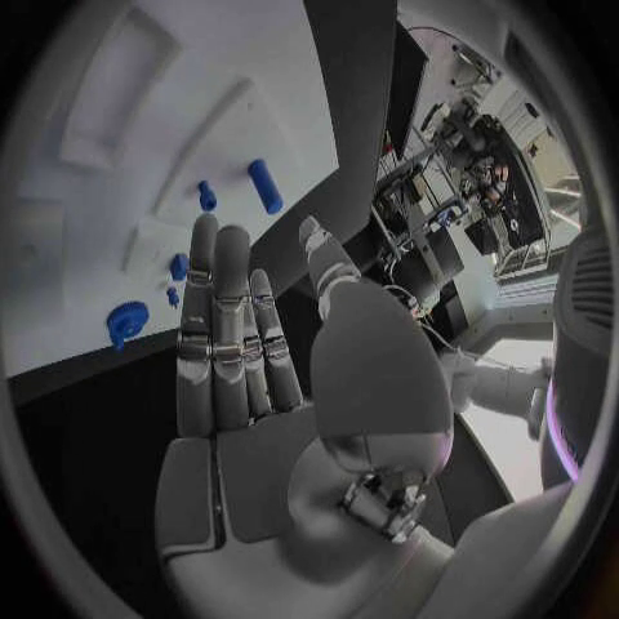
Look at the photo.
the point at (399, 182)-the small blue peg at (206, 196) closer to camera: small blue peg at (206, 196)
sensor-to-point at (289, 143) distance (cm): 14.3
the blue cylinder at (265, 185) camera depth (cm): 13.3
the point at (155, 307) observed depth (cm): 20.7
